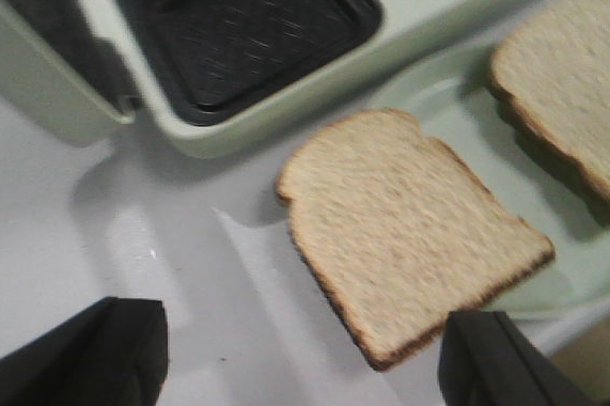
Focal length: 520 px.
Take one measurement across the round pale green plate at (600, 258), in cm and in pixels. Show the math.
Actual size: about 17.6 cm
Edges: (446, 53), (593, 302)
Apparent size = sqrt((593 - 446)^2 + (302 - 53)^2) = 289 px
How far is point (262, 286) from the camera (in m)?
0.314
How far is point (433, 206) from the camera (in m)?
0.289
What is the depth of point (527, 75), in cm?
30.7
